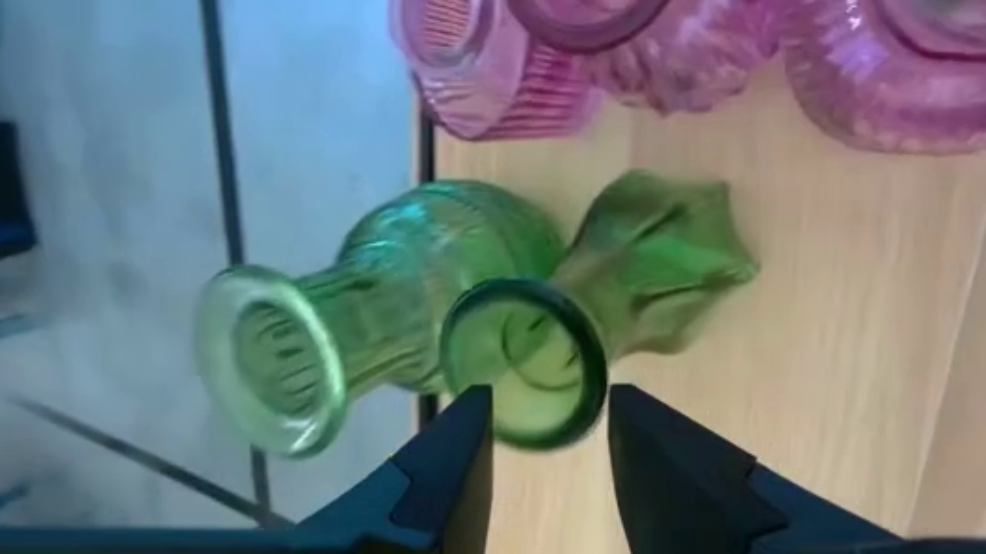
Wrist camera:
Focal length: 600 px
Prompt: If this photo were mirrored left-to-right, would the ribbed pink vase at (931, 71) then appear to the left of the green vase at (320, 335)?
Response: yes

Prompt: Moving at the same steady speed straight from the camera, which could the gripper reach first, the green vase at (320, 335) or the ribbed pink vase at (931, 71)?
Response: the ribbed pink vase

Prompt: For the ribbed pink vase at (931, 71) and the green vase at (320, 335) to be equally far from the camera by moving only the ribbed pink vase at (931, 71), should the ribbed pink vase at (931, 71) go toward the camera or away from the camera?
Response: away from the camera

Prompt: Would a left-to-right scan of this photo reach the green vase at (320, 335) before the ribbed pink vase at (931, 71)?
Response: yes

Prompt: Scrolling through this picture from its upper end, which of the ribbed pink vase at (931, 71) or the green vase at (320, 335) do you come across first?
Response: the ribbed pink vase

